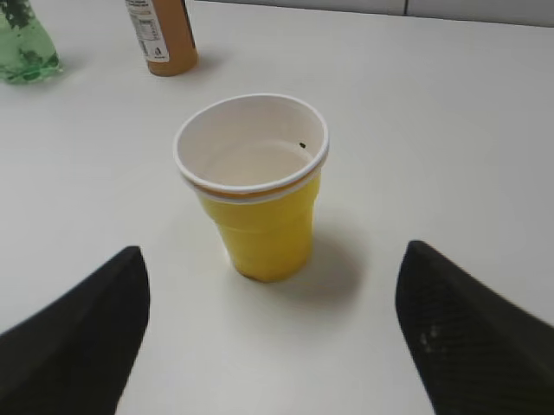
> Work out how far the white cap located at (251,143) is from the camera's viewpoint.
approx. 22.6 centimetres
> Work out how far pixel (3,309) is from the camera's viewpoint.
approx. 23.8 centimetres
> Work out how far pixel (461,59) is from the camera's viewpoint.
approx. 36.8 centimetres
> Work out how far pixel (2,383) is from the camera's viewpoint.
approx. 6.0 centimetres
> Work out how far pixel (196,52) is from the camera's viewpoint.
approx. 40.9 centimetres
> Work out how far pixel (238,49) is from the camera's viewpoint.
approx. 42.3 centimetres
